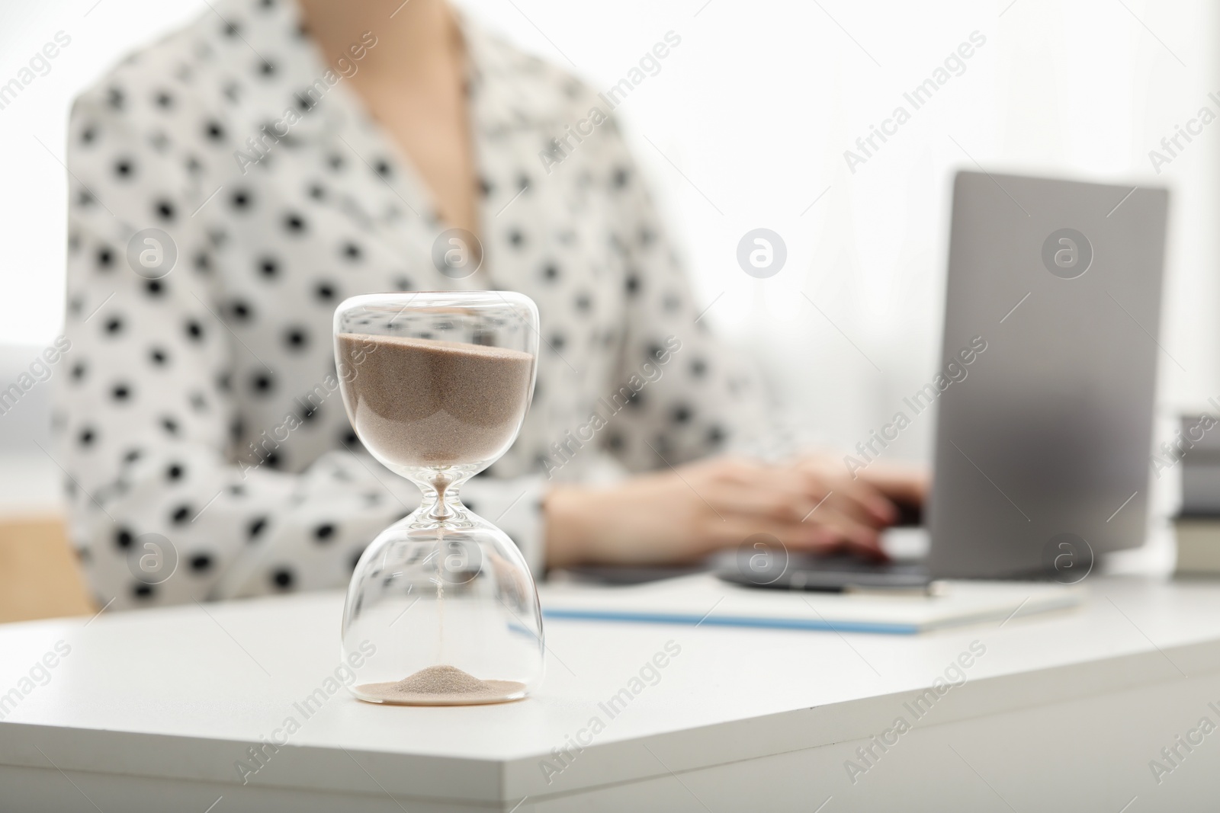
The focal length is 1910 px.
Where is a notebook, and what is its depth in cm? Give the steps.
Location: (807, 607)
Opposite edges: (543, 603), (1085, 596)
Apparent size = √((1085 − 543)² + (603 − 596)²) = 542 px
True size ≈ 25.2 cm
Depth = focal length × true size / apparent size = 1910 × 25.2 / 542 = 88.8 cm
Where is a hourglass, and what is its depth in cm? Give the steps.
Location: (441, 548)
Opposite edges: (433, 295), (448, 705)
Apparent size = √((448 − 433)² + (705 − 295)²) = 410 px
True size ≈ 15.1 cm
Depth = focal length × true size / apparent size = 1910 × 15.1 / 410 = 70.3 cm
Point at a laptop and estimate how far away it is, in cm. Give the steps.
Location: (1028, 392)
Opposite edges: (947, 578), (1119, 187)
Apparent size = √((1119 − 947)² + (578 − 187)²) = 427 px
True size ≈ 22.0 cm
Depth = focal length × true size / apparent size = 1910 × 22.0 / 427 = 98.4 cm
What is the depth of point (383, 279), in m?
1.231
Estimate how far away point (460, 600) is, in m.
0.704
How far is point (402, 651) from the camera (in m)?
0.704
